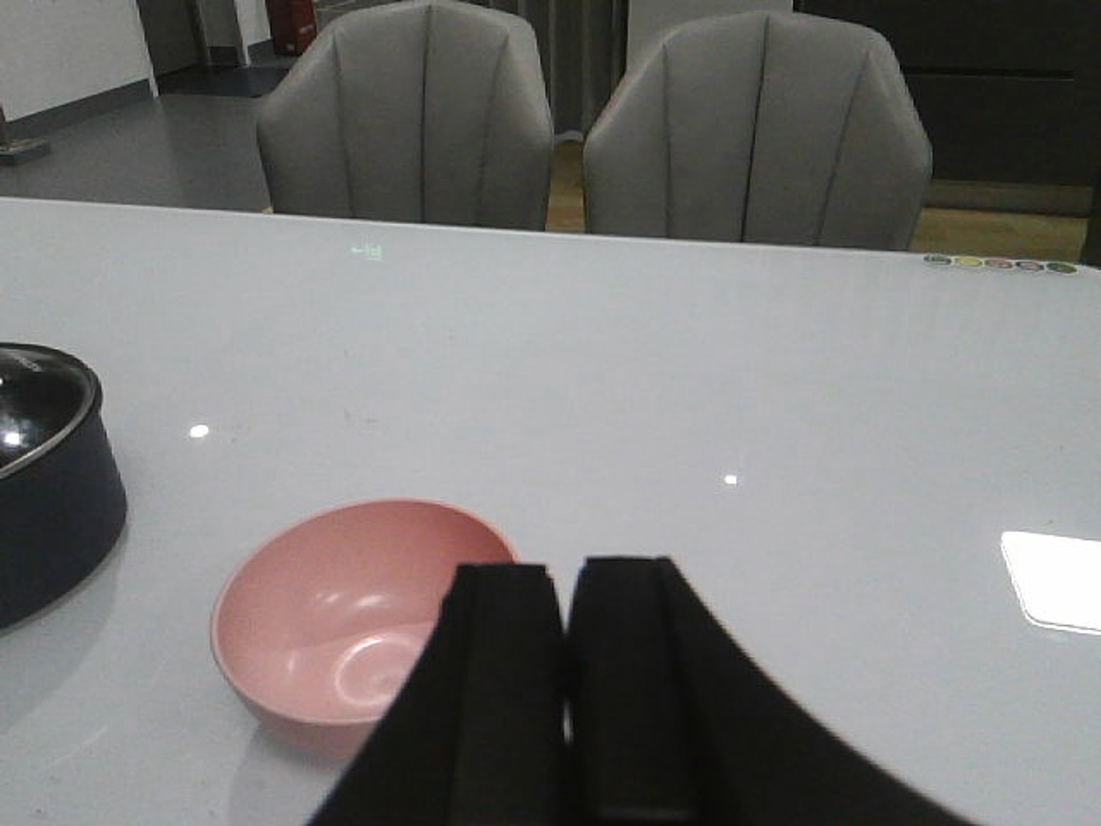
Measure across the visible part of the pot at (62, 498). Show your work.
Real size ≈ 14.0 cm
Edges: (63, 353), (63, 594)
Size in pixels = 594 - 353 = 241 px
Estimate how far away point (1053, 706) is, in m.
0.391
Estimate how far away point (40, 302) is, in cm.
76.4
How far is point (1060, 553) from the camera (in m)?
0.479
